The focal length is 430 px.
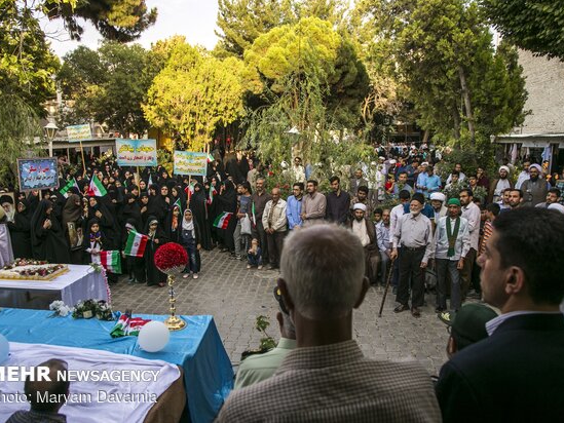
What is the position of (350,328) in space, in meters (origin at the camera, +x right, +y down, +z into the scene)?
(0.21, 0.36, 1.33)

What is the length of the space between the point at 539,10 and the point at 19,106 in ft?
49.0

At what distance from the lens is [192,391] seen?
162 inches

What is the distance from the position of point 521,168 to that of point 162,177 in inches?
594

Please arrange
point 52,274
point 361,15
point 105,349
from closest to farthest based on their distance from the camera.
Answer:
point 105,349, point 52,274, point 361,15

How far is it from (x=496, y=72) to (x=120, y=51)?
2171cm

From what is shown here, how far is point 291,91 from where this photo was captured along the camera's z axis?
1278 centimetres

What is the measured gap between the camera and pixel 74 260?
8763 millimetres

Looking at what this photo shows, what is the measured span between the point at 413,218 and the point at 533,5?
801 cm

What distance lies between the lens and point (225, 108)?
2615cm

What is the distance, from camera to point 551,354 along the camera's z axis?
141 cm

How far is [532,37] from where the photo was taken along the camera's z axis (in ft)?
38.8

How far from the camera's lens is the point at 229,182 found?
12.1 metres

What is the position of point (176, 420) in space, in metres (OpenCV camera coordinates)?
(-0.93, 1.83, 3.80)

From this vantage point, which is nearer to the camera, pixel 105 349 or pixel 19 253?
pixel 105 349

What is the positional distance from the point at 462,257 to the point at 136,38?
17218 millimetres

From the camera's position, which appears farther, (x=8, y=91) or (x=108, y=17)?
(x=108, y=17)

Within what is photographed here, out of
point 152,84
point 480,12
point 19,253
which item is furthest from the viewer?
point 152,84

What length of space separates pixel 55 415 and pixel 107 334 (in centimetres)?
200

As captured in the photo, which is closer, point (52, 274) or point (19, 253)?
point (52, 274)

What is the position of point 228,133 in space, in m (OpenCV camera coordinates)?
(-3.95, -5.75, 32.06)

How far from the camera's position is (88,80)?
27.7 m

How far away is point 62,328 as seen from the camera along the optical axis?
4701mm
